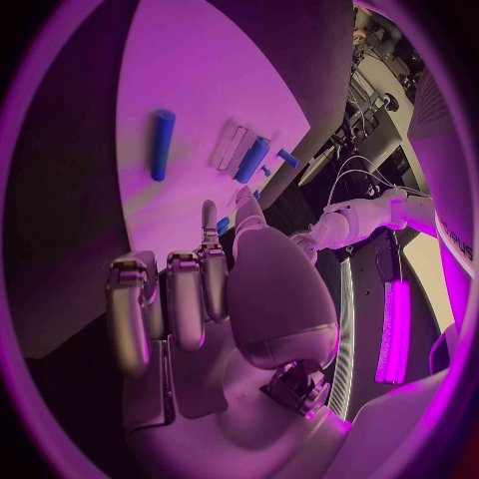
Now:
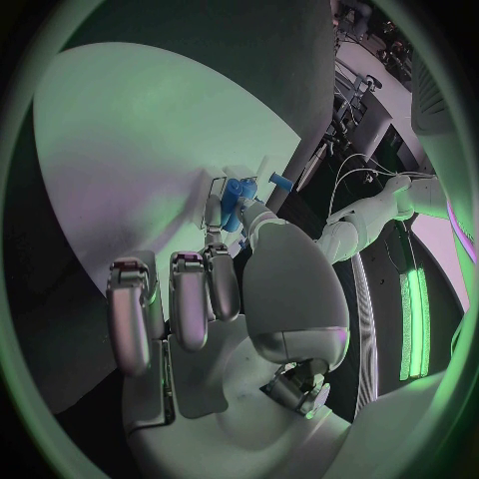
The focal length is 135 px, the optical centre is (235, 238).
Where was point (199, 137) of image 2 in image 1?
[234, 89]
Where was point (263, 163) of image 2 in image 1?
[276, 134]
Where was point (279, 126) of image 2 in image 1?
[293, 107]
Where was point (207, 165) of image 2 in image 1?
[232, 115]
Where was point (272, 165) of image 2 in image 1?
[283, 140]
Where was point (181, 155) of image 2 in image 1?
[219, 97]
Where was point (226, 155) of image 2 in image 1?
[248, 112]
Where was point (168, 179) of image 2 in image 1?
[205, 111]
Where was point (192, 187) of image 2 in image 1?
[219, 128]
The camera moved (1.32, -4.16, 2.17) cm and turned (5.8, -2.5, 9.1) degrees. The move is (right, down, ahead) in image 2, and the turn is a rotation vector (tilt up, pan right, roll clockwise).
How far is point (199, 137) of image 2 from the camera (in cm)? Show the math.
In image 1: (234, 89)
Lens distortion: too large to triangulate
Depth by eye ≈ 8.7 cm
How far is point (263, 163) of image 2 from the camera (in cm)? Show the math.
In image 1: (276, 134)
Lens distortion: too large to triangulate
Depth by eye ≈ 19.7 cm
